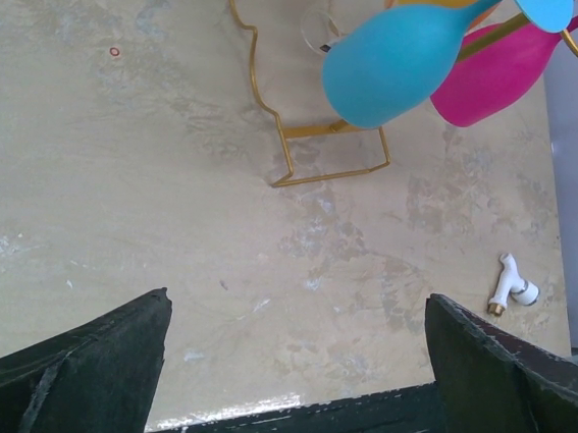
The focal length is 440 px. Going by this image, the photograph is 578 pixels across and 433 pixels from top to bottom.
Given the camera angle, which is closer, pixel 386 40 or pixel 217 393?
pixel 386 40

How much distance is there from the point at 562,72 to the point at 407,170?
526mm

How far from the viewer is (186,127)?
0.490m

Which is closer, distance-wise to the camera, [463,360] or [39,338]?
[463,360]

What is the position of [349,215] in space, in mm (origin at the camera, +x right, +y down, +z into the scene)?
(80, -1, 575)

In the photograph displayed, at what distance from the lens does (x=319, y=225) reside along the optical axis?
551 mm

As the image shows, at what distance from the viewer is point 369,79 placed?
32.8 centimetres

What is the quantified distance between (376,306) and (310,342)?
11.0 cm

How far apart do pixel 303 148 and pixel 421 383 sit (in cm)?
36.1

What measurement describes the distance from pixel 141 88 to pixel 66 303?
22.8 cm

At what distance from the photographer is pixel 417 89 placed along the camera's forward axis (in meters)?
0.320

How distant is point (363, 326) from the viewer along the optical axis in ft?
1.834

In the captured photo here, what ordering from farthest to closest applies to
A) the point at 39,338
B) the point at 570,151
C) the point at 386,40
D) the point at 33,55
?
1. the point at 570,151
2. the point at 33,55
3. the point at 39,338
4. the point at 386,40

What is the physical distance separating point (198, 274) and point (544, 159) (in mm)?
706

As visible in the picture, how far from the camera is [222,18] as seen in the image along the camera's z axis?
0.532 meters

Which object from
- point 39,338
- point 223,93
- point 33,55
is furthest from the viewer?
point 223,93

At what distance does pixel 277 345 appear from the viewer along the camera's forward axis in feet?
1.642

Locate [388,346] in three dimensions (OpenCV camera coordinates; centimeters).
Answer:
(13.4, 17.5, 57.3)

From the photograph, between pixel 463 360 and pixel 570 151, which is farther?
pixel 570 151

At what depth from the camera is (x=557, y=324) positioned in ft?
2.477

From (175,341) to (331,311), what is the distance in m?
0.191

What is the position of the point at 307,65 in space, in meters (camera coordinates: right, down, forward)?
(0.025, -0.198, 0.580)

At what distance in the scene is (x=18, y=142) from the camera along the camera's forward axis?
0.416 meters
